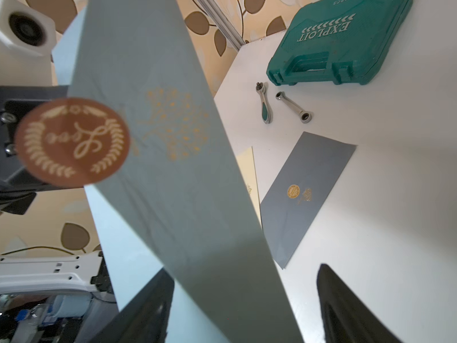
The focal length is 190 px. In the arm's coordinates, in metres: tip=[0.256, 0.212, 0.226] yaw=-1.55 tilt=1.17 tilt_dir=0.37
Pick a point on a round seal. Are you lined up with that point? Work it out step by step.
Round seal: pixel (71, 139)
Spot straight below the gripper: (355, 295)
Offset right in the picture ≈ -0.012 m
Offset up in the picture ≈ 0.034 m
Picture right, in the arm's axes = (cos(yaw), sin(yaw)) = (cos(-1.55), sin(-1.55)) = (0.021, -1.000)
Picture up, in the arm's axes = (-sin(yaw), cos(yaw)) = (1.000, 0.021)
Move = offset right × picture right + offset up × picture up = -0.012 × (0.021, -1.000) + 0.034 × (1.000, 0.021) = (0.034, 0.013) m
Goal = tip + move = (0.256, 0.212) + (0.034, 0.013) = (0.290, 0.225) m
Length of the move = √(0.034² + 0.013²) = 0.036 m
Lined up (within 0.02 m)? 0.036 ≥ 0.02, so no
